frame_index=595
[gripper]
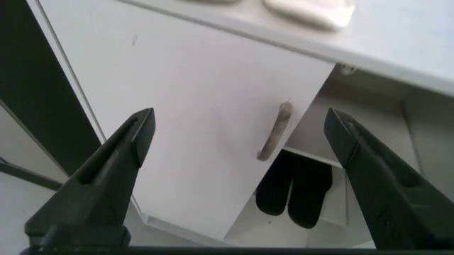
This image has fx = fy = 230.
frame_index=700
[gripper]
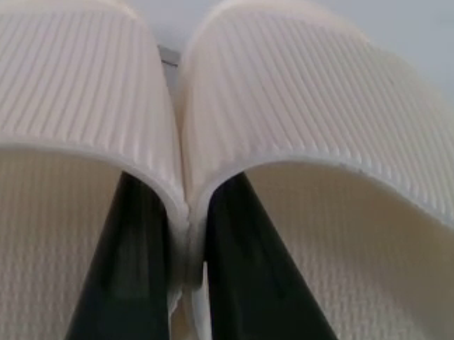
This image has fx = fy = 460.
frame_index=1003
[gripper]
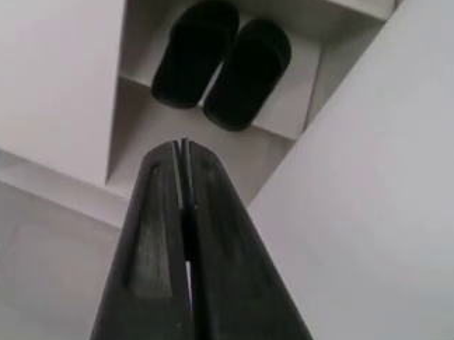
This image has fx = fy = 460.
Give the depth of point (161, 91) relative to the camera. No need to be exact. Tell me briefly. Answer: 69cm or so.
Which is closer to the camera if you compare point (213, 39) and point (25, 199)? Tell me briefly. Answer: Point (213, 39) is closest.
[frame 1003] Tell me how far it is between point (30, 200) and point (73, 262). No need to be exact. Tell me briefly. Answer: They're about 17cm apart.
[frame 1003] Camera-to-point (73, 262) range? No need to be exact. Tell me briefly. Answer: Somewhere near 95cm.
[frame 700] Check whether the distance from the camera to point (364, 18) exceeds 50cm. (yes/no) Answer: No.
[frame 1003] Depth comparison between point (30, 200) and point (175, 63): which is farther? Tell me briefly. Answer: It would be point (30, 200).
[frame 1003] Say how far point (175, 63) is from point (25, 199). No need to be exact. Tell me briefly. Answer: Just about 50cm.
